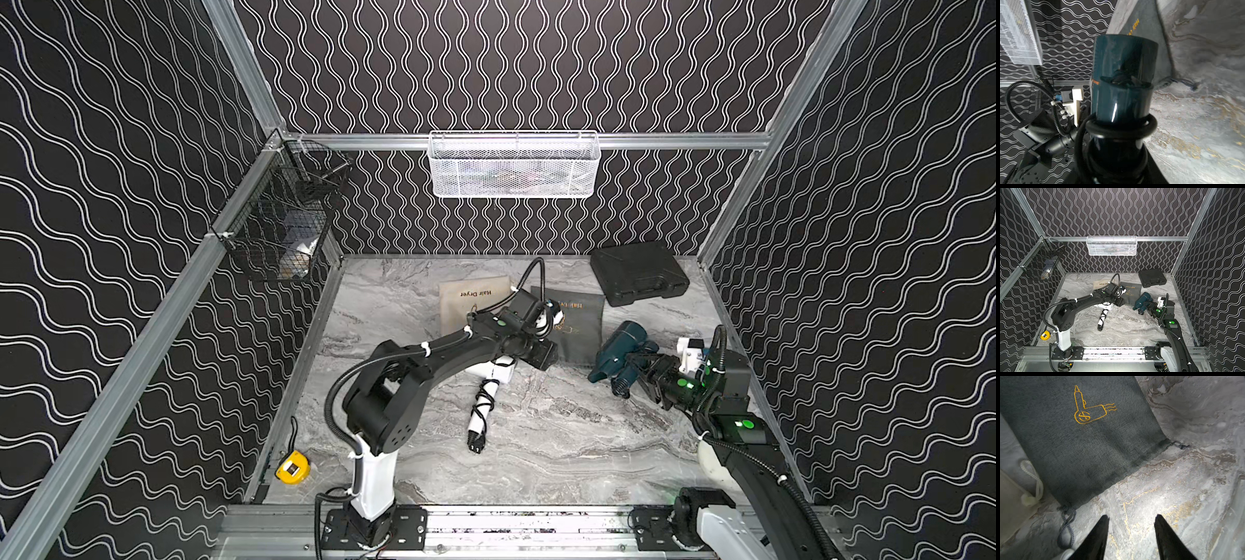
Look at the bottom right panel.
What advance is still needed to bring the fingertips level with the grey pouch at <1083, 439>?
10.1cm.

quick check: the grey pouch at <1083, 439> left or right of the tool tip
Left.

